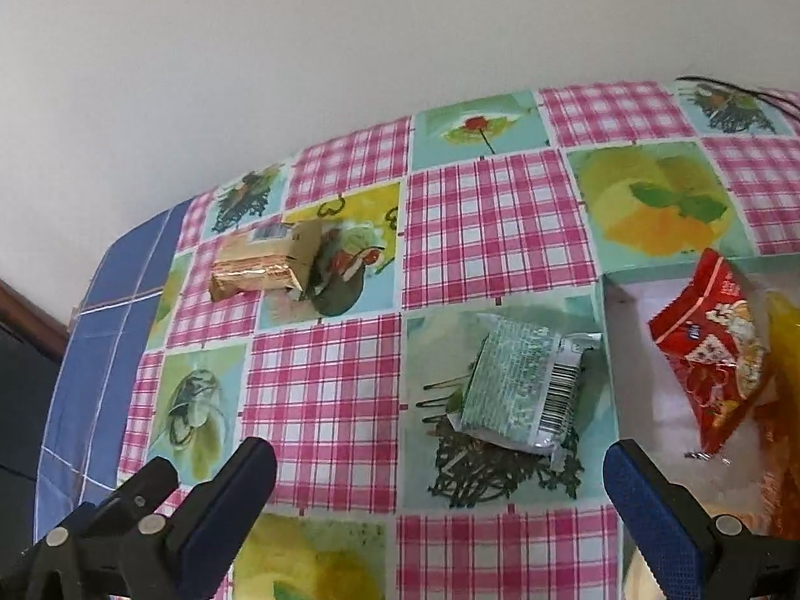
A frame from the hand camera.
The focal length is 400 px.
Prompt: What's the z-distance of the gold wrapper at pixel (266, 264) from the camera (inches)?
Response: 10.2 inches

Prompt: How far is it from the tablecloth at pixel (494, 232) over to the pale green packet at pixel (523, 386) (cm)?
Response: 11.4 centimetres

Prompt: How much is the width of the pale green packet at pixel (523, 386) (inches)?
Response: 2.0 inches

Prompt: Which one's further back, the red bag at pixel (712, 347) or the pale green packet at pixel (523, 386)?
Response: the pale green packet

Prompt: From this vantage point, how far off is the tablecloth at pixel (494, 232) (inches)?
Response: 10.0 inches

